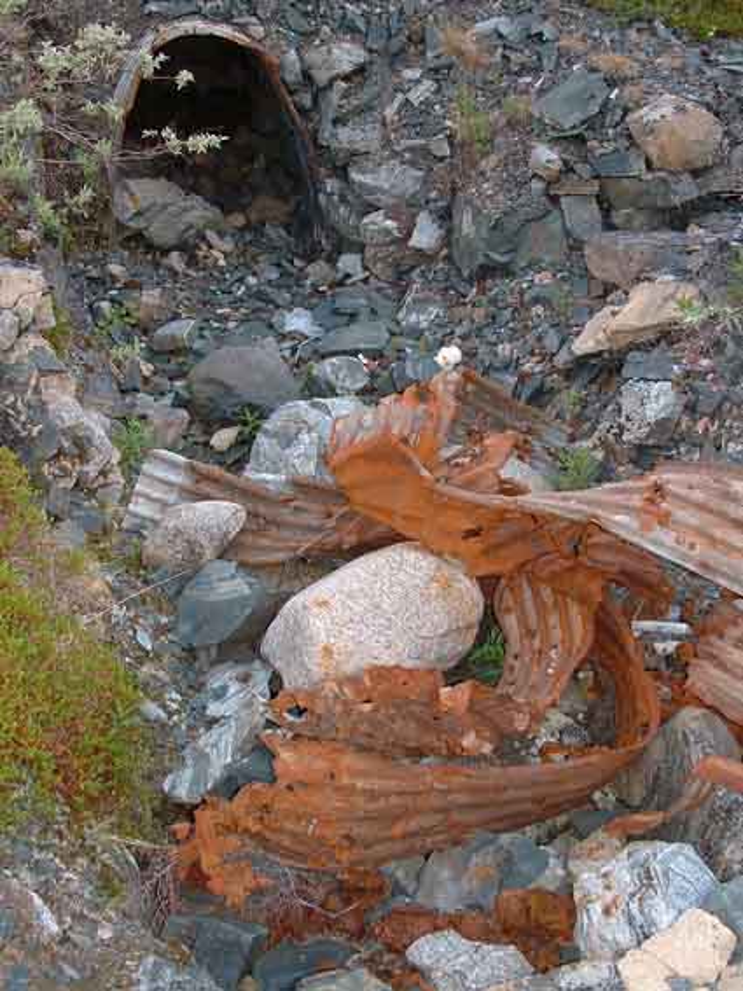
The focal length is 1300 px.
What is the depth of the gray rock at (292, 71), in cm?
790.2
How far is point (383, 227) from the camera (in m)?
7.578
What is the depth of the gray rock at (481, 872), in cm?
380.3
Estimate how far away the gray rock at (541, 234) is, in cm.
699.6
